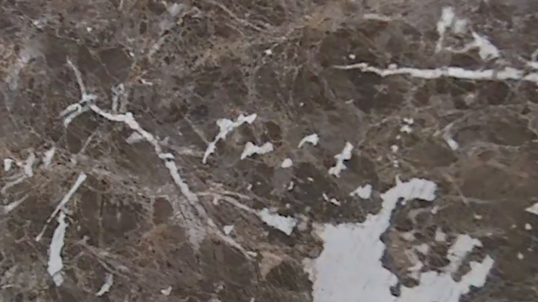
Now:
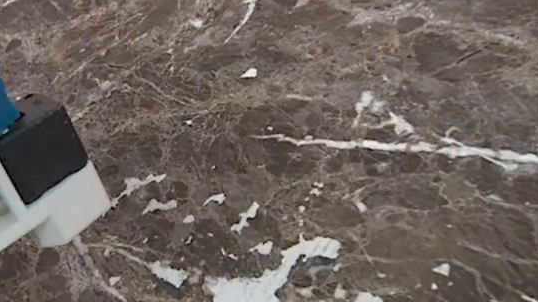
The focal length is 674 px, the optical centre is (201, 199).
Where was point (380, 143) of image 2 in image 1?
[466, 70]
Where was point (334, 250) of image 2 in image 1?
[430, 192]
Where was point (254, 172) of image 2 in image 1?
[342, 108]
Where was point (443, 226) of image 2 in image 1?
[534, 163]
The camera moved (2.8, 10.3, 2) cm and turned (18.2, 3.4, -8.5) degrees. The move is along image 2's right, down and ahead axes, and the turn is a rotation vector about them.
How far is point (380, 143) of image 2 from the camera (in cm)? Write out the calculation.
In image 1: (466, 70)
Lens distortion: small, but non-square pixels can throw off triangulation
Estimated depth ≈ 36.2 cm
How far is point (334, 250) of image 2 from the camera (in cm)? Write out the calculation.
In image 1: (430, 192)
Lens distortion: small
With the camera's turn undone = (430, 192) rotated by (-18.2, -3.4, 8.5) degrees = (380, 443)
Parallax in y = 443 - 250 = 193 px
Pixels from centre = 443 - 199 = 244 px
Depth = (focal length × move down - pixels from centre × move ahead) / parallax = (674 × 10.3 - 244 × 2) / 193 = (6942.2 - 488) / 193 = 6454.2 / 193 = 33.4 cm
